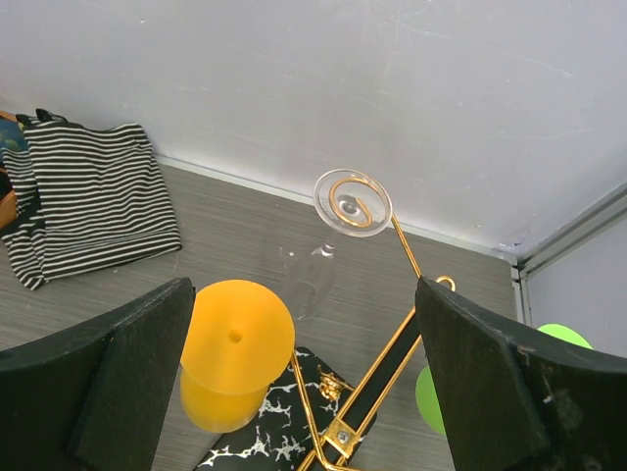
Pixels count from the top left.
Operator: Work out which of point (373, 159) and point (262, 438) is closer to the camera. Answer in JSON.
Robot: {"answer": "point (262, 438)"}
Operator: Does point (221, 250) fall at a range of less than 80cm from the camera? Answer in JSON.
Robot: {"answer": true}
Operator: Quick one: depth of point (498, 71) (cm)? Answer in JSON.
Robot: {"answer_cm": 45}
